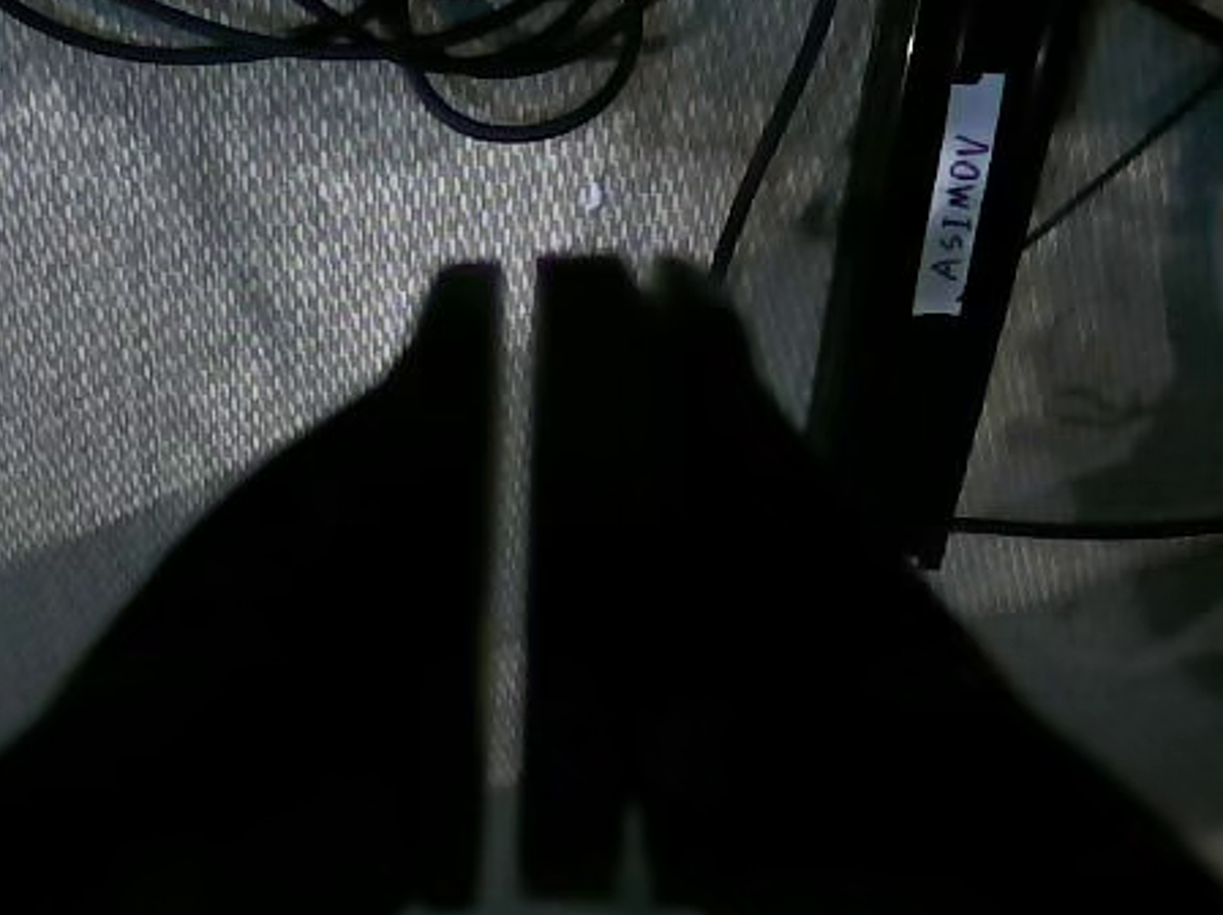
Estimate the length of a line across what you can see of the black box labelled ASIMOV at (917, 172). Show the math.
Actual span ≈ 7.8 cm
Edge pixels: (855, 155), (1033, 204)
Apparent span = sqrt((1033 - 855)^2 + (204 - 155)^2) = 185 px
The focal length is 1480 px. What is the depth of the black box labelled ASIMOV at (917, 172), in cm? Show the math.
Depth = focal length * actual span / apparent span = 1480 * 7.8 / 185 = 62.4 cm
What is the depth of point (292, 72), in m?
0.66
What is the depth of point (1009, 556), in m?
0.81
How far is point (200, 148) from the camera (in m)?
0.68
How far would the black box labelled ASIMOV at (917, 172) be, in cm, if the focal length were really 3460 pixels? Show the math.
Depth = focal length * actual span / apparent span = 3460 * 7.8 / 185 = 145.9 cm
